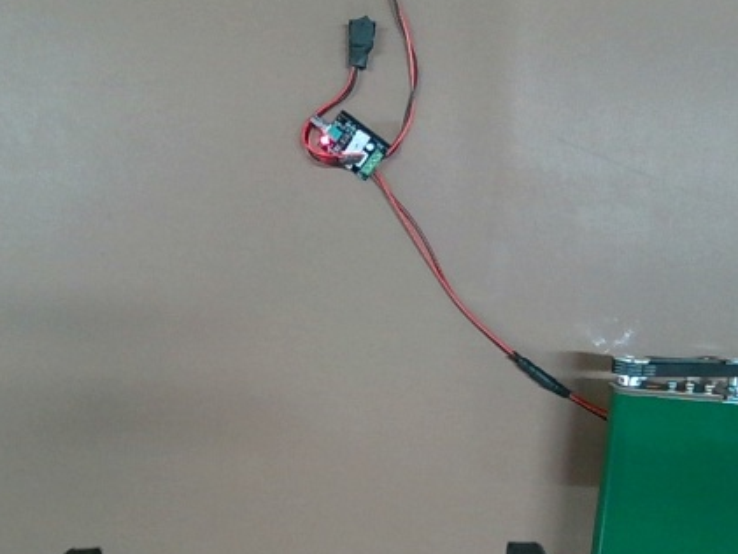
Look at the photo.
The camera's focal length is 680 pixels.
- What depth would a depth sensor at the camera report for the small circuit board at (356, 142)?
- 548mm
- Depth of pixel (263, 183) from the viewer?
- 561mm
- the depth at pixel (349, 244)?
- 566mm
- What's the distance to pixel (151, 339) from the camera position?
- 569mm
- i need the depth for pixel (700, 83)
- 562mm
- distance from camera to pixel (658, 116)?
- 563mm
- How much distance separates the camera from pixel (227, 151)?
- 558mm
